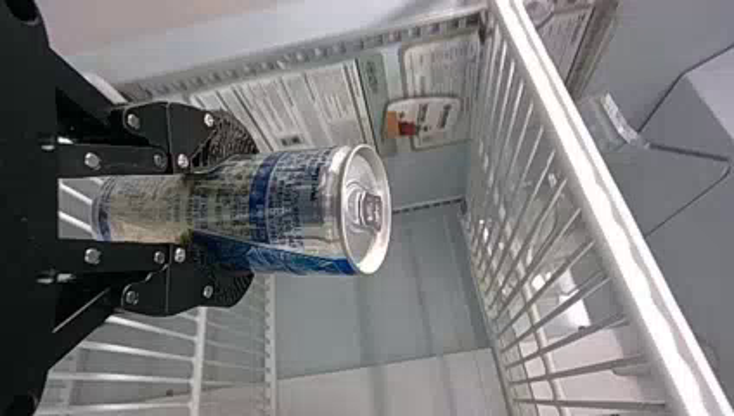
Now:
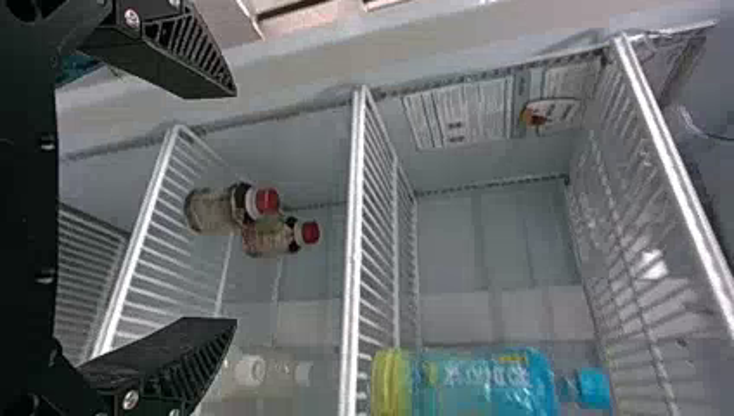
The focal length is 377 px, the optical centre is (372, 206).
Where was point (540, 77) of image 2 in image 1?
[397, 62]
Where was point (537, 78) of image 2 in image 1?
[393, 65]
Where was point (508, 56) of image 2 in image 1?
[335, 24]
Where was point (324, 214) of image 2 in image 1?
hidden
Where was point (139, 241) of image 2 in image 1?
out of view
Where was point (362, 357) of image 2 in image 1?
out of view
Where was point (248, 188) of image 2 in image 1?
out of view
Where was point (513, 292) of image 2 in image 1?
[403, 367]
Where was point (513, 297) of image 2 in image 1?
[403, 375]
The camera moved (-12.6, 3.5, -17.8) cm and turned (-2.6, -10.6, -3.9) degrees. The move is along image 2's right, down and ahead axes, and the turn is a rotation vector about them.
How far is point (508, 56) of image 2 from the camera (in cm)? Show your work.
Match in image 1: (335, 24)
Lens distortion: small
Corrected for the turn = (335, 24) rotated by (2.6, 10.6, 3.9) degrees = (418, 2)
Shift in x = 418 - 508 = -90 px
Pixels from centre = 418 - 372 = 46 px
Depth = (focal length * move right - pixels from centre * move ahead) / shift = (377 * (-12.6) - 46 * (-17.8)) / (-90) = (-4750.2 - (-818.8)) / (-90) = -3931.4 / (-90) = 43.7 cm
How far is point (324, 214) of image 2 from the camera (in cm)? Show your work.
Match in image 1: hidden, so can't triangulate
Estimated depth ≈ 78.5 cm
